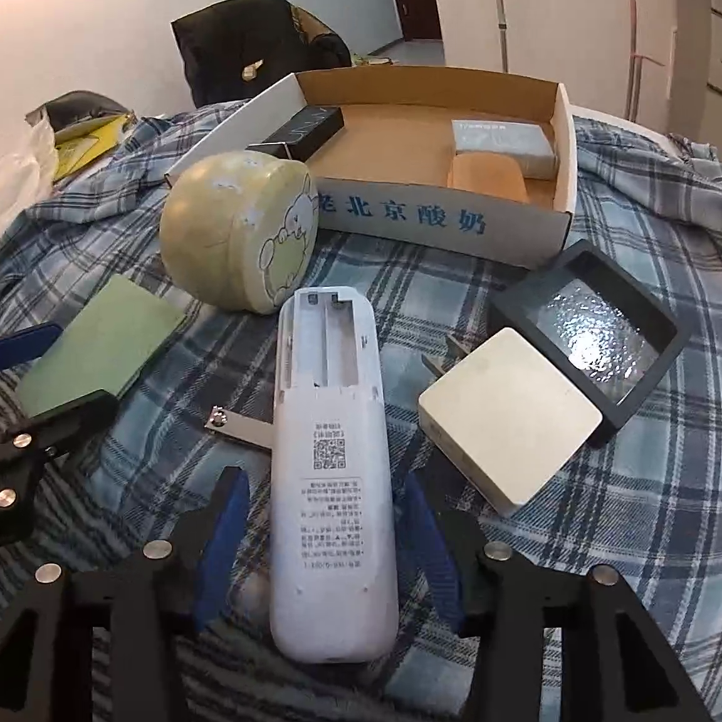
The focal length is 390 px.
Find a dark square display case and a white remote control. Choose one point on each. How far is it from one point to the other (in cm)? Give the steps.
Dark square display case: pixel (591, 341), depth ≈ 13.3 cm
White remote control: pixel (331, 485), depth ≈ 11.4 cm
Difference across the image ≈ 12.0 cm
Depth difference = 13.3 - 11.4 = 1.9 cm
Straight-line distance = √(difference across the image² + depth difference²) = √(12.0² + 1.9²) = 12.1 cm
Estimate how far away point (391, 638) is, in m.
0.092
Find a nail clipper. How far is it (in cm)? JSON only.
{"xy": [239, 426], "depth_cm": 14.7}
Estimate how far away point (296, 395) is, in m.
0.131
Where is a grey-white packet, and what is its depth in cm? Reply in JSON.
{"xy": [502, 141], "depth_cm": 18.5}
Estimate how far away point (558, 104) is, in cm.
18.4
